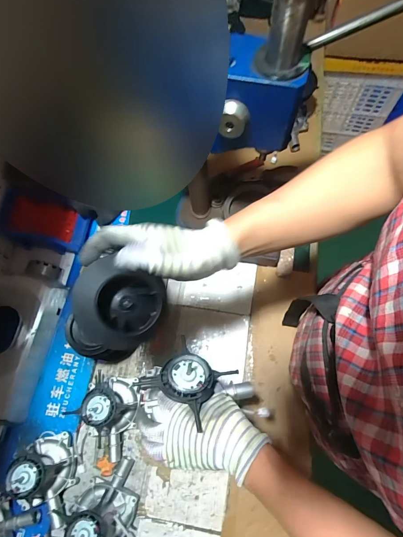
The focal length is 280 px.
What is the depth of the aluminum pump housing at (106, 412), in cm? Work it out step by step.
Opposite edges: (98, 372), (116, 463)
True size ≈ 17.8 cm
Apparent size = √((116 - 98)² + (463 - 372)²) = 93 px
Depth = focal length · true size / apparent size = 280 · 17.8 / 93 = 53.6 cm
